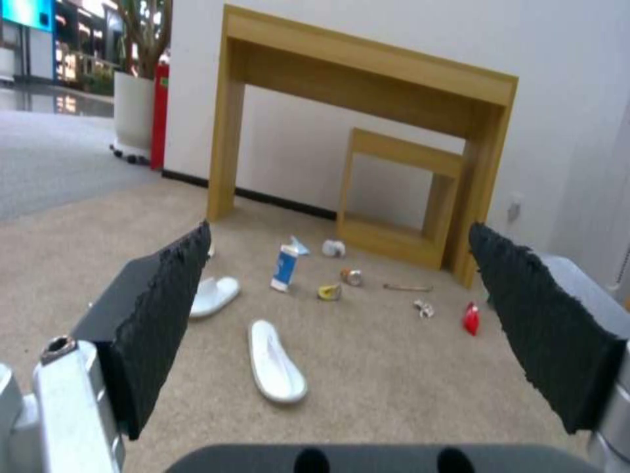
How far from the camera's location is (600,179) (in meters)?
2.054

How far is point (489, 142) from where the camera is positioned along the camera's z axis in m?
1.501

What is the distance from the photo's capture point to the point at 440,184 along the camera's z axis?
5.956ft

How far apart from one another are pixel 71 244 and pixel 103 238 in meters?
0.113

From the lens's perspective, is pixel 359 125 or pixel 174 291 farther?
pixel 359 125

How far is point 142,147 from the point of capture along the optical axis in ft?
7.682

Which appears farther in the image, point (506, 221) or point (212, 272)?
point (506, 221)

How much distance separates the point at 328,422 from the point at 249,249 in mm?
830

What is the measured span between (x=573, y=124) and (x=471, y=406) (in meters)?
1.958

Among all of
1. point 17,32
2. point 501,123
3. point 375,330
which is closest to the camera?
point 375,330

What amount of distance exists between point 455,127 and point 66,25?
27.132 feet

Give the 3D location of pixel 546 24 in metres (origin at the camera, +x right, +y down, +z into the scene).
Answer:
(1.432, -0.975, 1.910)

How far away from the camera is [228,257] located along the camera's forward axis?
1.275 m

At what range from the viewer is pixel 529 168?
2.067 m

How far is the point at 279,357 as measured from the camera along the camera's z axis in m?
0.739

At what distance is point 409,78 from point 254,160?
1.107 meters

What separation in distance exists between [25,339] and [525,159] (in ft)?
8.218

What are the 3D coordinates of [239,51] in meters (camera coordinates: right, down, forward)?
(-0.380, -0.709, 1.610)

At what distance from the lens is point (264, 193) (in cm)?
216.9

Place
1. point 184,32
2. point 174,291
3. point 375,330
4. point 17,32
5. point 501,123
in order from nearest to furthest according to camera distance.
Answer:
point 174,291, point 375,330, point 501,123, point 184,32, point 17,32

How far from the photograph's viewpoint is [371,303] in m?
1.185

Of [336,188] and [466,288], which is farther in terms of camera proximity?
[336,188]

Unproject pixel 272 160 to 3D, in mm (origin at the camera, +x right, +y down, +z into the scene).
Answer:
(-281, -385, 2139)
